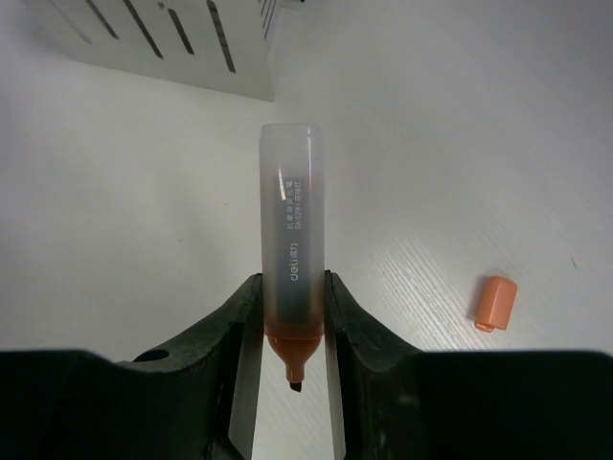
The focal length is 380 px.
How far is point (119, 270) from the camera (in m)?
0.313
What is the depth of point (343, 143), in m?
0.334
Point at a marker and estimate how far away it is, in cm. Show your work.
Pixel: (290, 148)
Edge pixels: (262, 258), (323, 257)
Span in the image = √((323 − 262)² + (258 − 257)²) = 61 px
Real span ≈ 2.2 cm
Depth = focal length × real span ÷ span in the image = 380 × 2.2 ÷ 61 = 13.7 cm
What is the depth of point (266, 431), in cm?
29.3
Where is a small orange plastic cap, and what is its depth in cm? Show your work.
Pixel: (499, 294)
Edge pixels: (481, 301), (511, 309)
Span in the image = √((511 − 481)² + (309 − 301)²) = 31 px
Real span ≈ 2.3 cm
Depth = focal length × real span ÷ span in the image = 380 × 2.3 ÷ 31 = 28.2 cm
